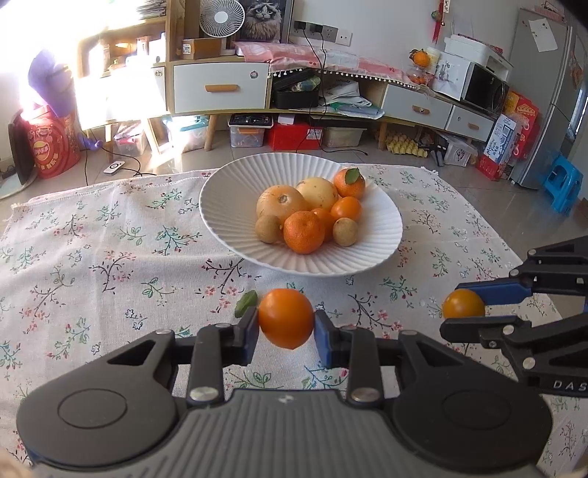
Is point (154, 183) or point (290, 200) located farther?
point (154, 183)

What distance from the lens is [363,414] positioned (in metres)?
0.050

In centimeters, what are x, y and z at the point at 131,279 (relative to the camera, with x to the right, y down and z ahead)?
(-14.6, 2.7, 23.0)

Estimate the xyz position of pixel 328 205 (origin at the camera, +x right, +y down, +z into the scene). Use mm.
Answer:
(46, -49, 285)

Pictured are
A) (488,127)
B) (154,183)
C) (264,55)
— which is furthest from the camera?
(488,127)

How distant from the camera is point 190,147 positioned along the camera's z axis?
3.529ft

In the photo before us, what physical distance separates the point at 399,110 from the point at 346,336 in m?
1.336

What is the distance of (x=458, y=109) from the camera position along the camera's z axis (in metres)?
1.152

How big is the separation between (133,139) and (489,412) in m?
1.238

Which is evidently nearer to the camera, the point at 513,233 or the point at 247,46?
the point at 247,46

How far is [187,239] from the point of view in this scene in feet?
0.913

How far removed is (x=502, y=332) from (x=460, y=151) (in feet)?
5.570

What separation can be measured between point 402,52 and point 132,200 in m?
1.546

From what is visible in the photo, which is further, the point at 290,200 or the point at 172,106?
the point at 172,106

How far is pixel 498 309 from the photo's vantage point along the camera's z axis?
0.823 feet

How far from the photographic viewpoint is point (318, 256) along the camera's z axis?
250 millimetres

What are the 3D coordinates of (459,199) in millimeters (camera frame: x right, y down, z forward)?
(324, -97, 428)

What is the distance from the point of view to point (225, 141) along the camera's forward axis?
115.1 centimetres

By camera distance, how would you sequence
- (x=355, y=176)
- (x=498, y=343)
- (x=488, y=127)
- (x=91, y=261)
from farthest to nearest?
(x=488, y=127) → (x=355, y=176) → (x=91, y=261) → (x=498, y=343)

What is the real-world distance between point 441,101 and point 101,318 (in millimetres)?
1582

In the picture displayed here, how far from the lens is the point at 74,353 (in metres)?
0.168

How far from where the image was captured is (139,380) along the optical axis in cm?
6.1

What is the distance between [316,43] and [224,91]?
0.489m
